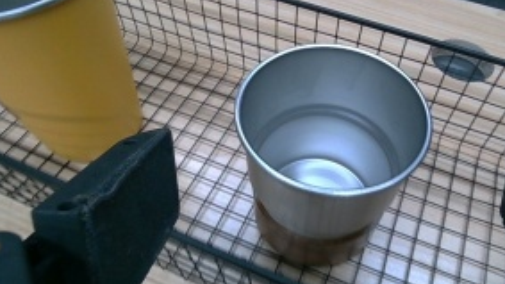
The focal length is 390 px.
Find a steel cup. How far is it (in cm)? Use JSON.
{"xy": [334, 165], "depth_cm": 22.7}
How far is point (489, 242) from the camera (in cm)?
21.6
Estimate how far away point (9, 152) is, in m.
0.237
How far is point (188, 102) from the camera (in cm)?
26.7
